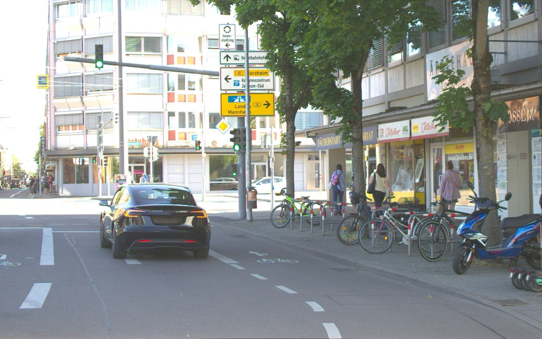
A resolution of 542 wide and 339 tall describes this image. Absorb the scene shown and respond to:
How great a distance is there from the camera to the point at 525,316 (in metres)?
10.6

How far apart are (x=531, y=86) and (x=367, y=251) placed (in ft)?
15.6

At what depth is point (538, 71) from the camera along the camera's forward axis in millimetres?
23478

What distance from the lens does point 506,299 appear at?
39.9ft

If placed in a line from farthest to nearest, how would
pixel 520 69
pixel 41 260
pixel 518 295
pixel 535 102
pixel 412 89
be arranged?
pixel 412 89, pixel 520 69, pixel 535 102, pixel 41 260, pixel 518 295

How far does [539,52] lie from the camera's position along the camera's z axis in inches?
914

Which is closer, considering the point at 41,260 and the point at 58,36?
the point at 41,260

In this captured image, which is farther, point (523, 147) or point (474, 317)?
point (523, 147)

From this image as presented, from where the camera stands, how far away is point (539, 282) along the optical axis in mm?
12522

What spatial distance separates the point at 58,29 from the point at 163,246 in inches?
2557

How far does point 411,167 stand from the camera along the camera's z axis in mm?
32792

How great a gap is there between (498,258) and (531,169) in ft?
33.9

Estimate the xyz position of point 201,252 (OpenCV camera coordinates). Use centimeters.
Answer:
(-123, 156, 1768)

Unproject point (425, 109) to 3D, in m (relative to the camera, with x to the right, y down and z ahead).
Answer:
(4.09, -1.47, 25.35)

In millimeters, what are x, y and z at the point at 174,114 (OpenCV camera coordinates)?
(-7574, -4080, 77448)

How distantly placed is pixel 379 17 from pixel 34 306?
34.0ft

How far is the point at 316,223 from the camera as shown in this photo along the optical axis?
28.8 meters

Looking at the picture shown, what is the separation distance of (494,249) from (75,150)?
66.0m

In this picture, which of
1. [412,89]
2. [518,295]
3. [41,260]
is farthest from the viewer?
[412,89]

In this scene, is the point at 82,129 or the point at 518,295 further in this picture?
the point at 82,129

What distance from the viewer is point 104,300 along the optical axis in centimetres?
1217

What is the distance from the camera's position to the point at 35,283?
46.8 feet

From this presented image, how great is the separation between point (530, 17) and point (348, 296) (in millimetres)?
14006
